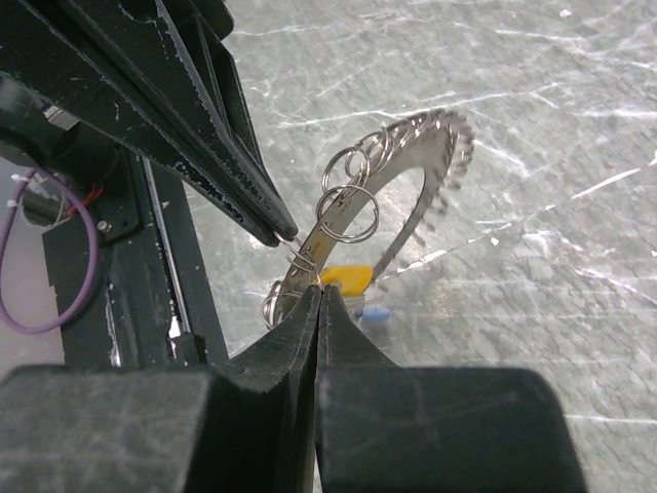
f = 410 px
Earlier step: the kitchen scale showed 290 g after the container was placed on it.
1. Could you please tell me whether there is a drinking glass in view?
No, there is no drinking glass in view.
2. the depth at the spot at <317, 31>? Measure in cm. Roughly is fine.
approx. 46cm
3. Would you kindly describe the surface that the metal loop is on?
It is on a grey, marble-like surface with white veins.
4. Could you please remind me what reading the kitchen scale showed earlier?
290 g
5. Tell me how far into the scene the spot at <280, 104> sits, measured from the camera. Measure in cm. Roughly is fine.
approx. 44cm
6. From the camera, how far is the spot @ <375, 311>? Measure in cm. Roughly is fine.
approx. 35cm
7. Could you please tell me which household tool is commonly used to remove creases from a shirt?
A clothes iron
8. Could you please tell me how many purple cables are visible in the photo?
One purple cable
